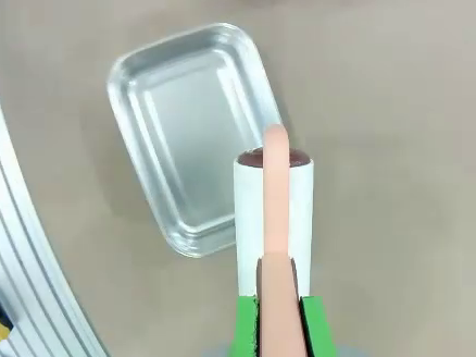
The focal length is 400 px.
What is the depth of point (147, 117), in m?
0.350
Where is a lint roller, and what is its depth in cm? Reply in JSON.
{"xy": [274, 219], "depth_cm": 18.3}
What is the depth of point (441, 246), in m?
0.471
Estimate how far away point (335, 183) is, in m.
0.415
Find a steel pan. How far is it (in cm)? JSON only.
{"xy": [196, 132], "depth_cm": 36.6}
